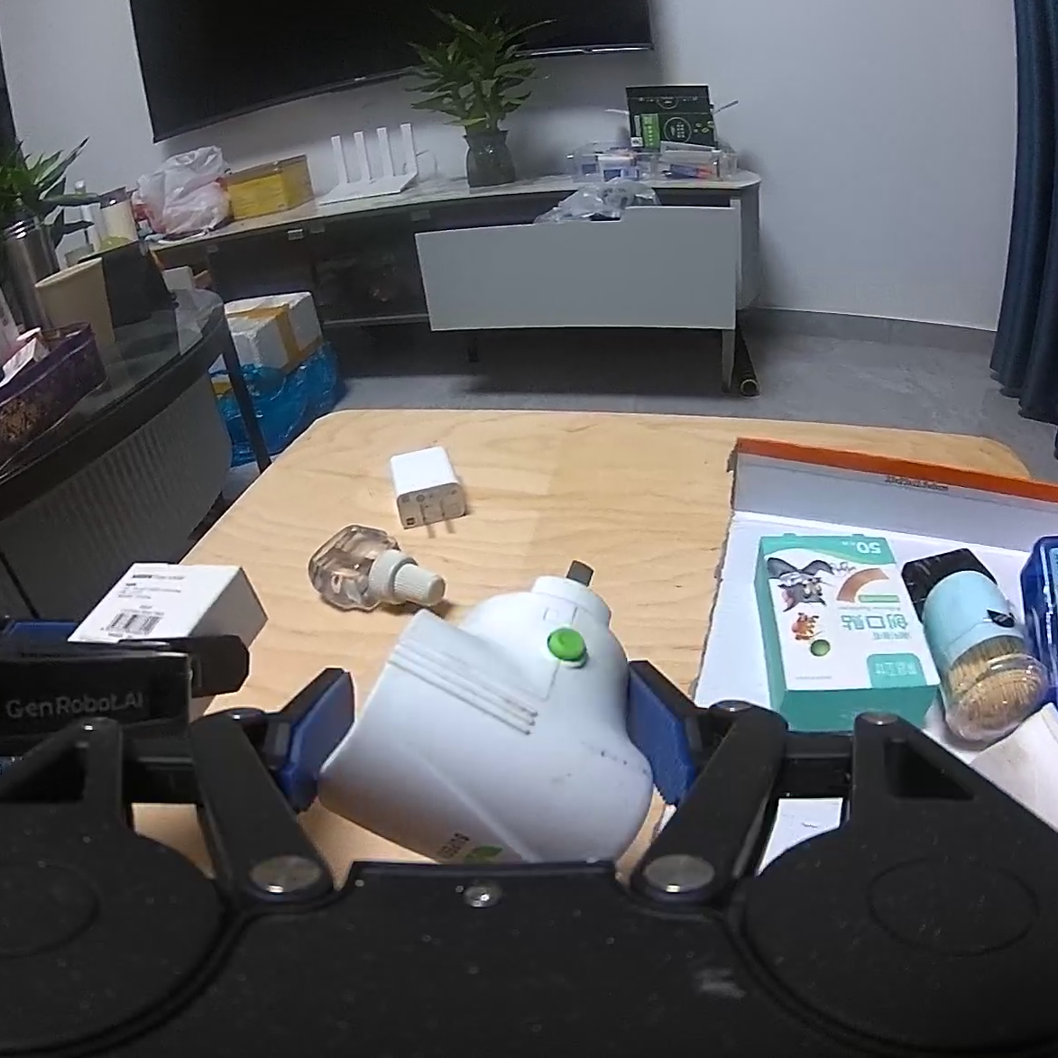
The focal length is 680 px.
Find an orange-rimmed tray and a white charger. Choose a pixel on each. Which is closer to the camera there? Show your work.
Orange-rimmed tray: pixel (821, 460), depth ~ 33.7 cm
White charger: pixel (428, 491), depth ~ 40.0 cm
Depths: 33.7 < 40.0
Closer to the camera: orange-rimmed tray
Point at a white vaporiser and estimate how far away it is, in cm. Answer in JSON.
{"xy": [505, 725], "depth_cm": 10.3}
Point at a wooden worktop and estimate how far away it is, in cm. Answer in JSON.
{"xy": [622, 464], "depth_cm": 43.9}
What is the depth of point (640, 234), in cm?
107.5
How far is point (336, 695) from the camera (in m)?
0.121
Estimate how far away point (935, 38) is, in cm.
95.6
